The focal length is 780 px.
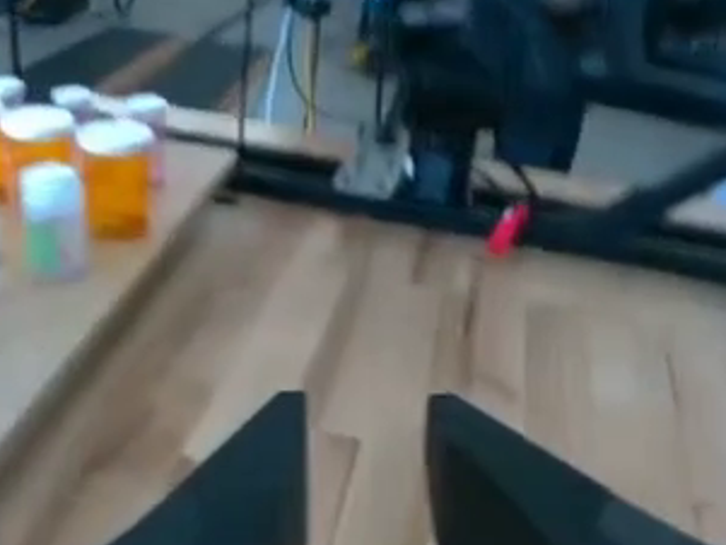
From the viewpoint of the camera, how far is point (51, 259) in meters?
0.433

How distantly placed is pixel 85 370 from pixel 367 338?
0.178 metres

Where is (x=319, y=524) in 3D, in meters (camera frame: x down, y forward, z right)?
(0.120, 0.370, -0.021)

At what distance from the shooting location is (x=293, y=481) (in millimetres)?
79

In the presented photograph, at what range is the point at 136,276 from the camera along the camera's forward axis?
0.461 metres

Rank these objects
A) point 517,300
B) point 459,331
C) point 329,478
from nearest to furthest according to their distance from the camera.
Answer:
point 329,478 → point 459,331 → point 517,300

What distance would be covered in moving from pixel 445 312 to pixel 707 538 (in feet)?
0.714

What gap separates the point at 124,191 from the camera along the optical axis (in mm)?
478

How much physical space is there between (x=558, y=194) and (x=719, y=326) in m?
0.185

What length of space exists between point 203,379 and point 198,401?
0.019 m

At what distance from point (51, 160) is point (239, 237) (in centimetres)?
17.0

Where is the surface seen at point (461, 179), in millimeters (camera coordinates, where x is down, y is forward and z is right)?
(-76, 651, 79)

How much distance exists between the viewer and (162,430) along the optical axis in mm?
409

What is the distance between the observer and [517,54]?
16.14 inches

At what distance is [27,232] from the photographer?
426 mm

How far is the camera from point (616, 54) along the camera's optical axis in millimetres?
402

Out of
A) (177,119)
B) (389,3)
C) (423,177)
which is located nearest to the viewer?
(389,3)

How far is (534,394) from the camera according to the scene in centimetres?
48.2

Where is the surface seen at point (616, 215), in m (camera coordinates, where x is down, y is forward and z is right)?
(-0.045, 0.637, 0.198)

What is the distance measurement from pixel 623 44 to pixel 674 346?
238 millimetres

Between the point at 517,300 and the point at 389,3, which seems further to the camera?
the point at 517,300

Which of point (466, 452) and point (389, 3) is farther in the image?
point (389, 3)
